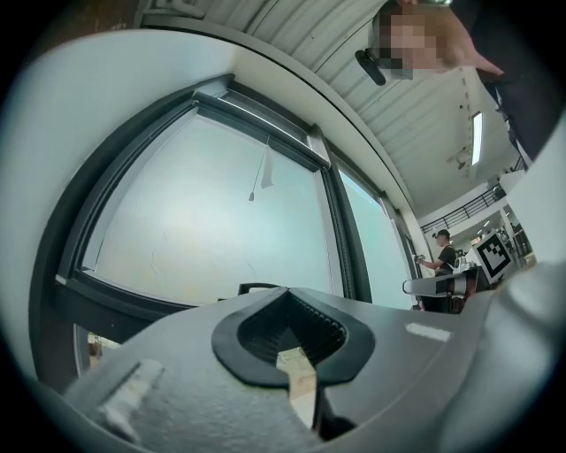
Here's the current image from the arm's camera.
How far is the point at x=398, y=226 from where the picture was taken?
169.7 centimeters.
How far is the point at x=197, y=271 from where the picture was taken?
27.5 centimeters.
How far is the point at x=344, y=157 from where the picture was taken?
143.8 centimeters.
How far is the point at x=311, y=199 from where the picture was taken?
67.9 centimeters.
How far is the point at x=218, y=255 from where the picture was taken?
32.1 centimeters.
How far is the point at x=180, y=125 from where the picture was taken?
37.1 centimeters.
